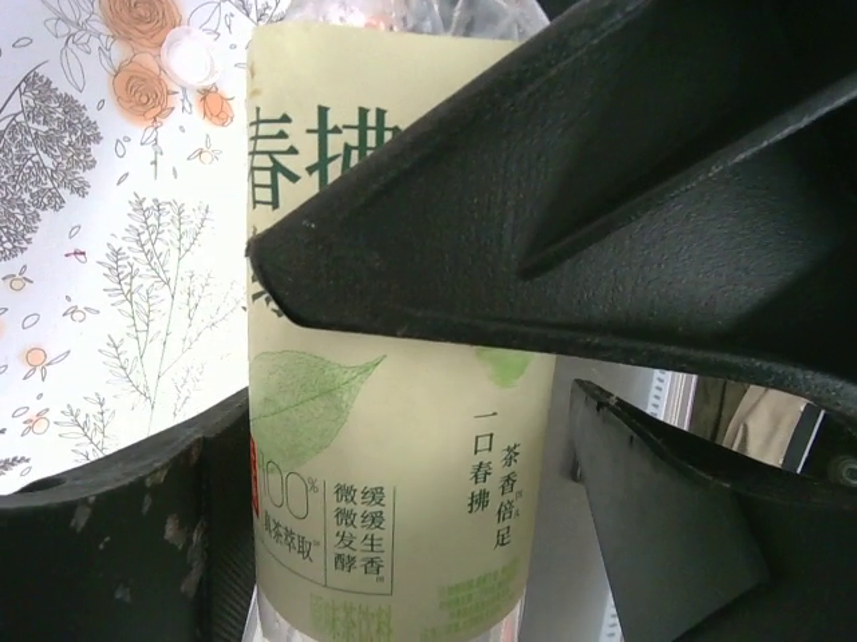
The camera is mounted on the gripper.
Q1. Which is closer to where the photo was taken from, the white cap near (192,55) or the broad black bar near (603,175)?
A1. The nearer one is the broad black bar.

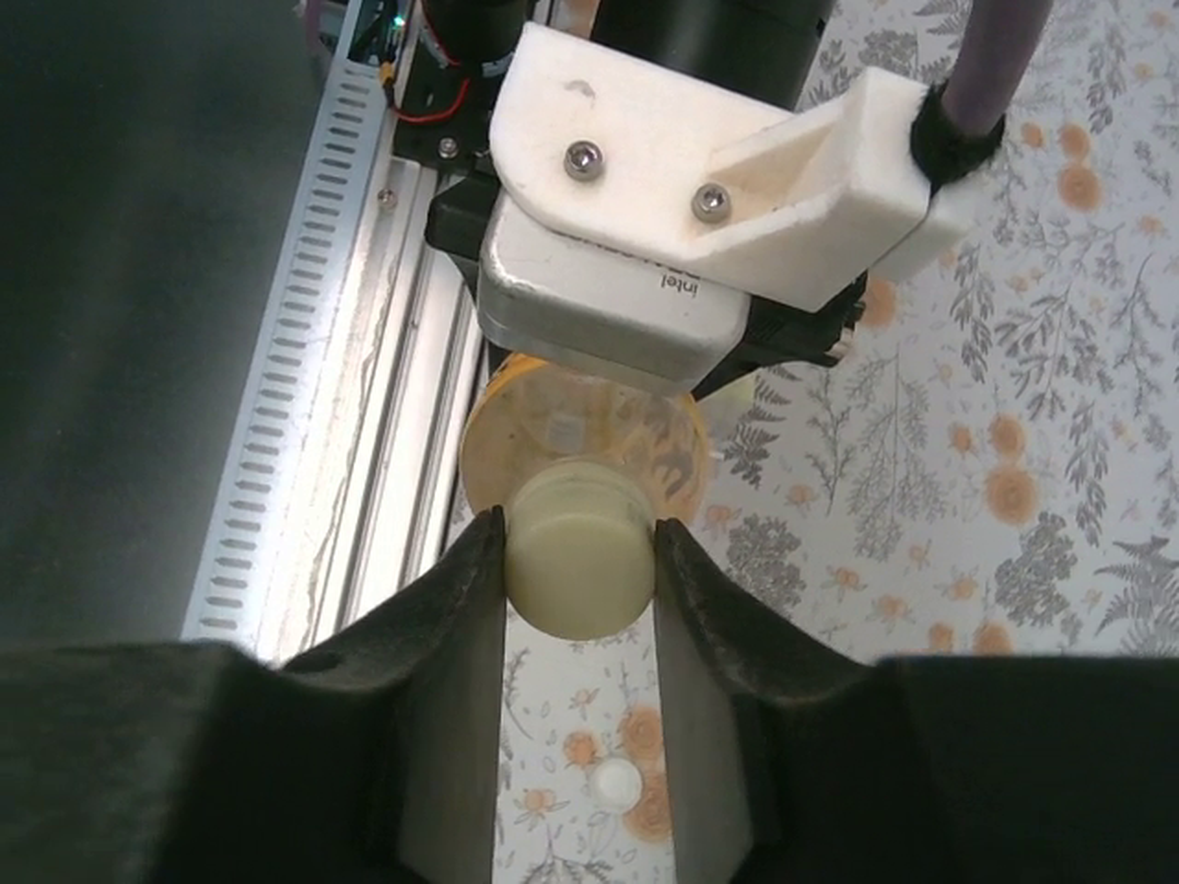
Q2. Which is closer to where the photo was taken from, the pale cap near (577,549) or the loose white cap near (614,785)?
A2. The nearer one is the pale cap.

